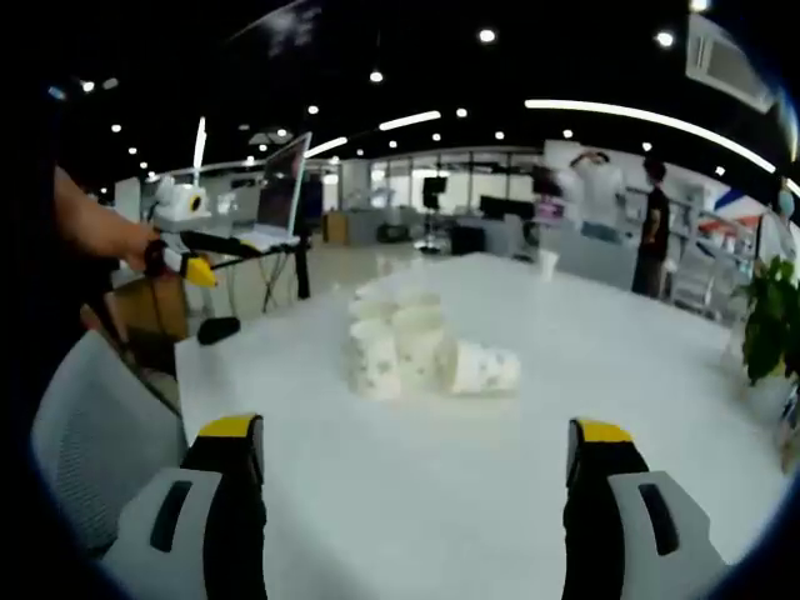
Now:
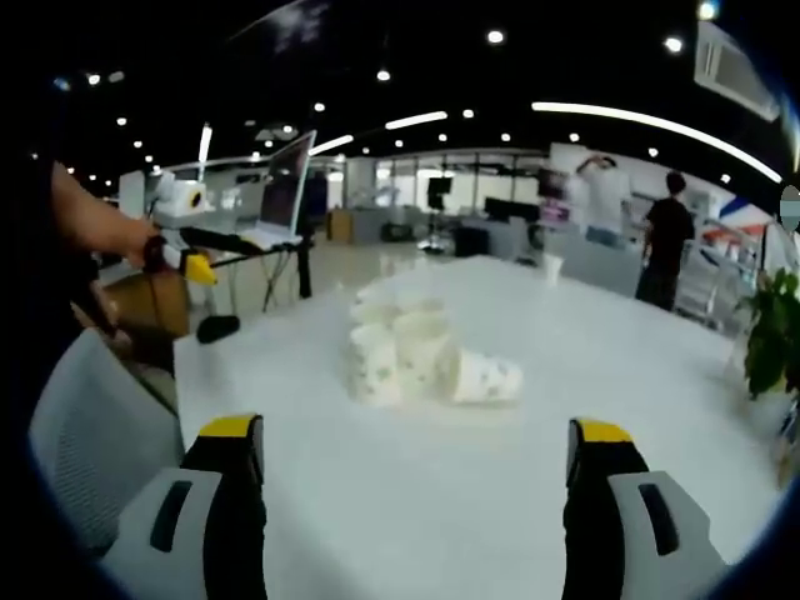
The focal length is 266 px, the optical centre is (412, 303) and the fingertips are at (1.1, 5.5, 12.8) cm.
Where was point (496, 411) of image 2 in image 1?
[495, 401]
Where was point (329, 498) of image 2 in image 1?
[331, 491]
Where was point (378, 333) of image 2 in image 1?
[377, 327]
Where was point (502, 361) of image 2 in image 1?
[500, 351]
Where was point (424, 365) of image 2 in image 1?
[423, 358]
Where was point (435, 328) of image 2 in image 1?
[433, 321]
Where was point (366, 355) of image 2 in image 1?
[366, 349]
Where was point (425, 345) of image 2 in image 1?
[424, 338]
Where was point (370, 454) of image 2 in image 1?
[371, 446]
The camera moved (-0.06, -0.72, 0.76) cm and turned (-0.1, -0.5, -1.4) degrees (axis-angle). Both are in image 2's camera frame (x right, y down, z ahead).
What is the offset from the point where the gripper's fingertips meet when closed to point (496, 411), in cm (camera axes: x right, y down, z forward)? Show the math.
Match in image 1: (495, 401)
Lens distortion: small
Without the rotation = (495, 401) rotated by (0.1, 0.5, 1.4) degrees = (495, 403)
Shift in y = 403 - 411 = -8 px, too small to triangulate
Depth by eye ≈ 30.5 cm
Right of the camera ≈ 10.6 cm
Down from the camera ≈ 13.7 cm
Offset = (right, down, depth) - fingertips = (10.6, 13.7, 30.5) - (1.1, 5.5, 12.8) = (9.5, 8.2, 17.7) cm
Between the fingers? no
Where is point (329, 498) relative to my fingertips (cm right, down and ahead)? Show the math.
Match in image 1: (331, 491)
Lens distortion: too large to triangulate
Depth by eye ≈ 18.4 cm
Right of the camera ≈ -7.6 cm
Down from the camera ≈ 17.7 cm
Offset = (right, down, depth) - fingertips = (-7.6, 17.7, 18.4) - (1.1, 5.5, 12.8) = (-8.7, 12.2, 5.6) cm
Between the fingers? no
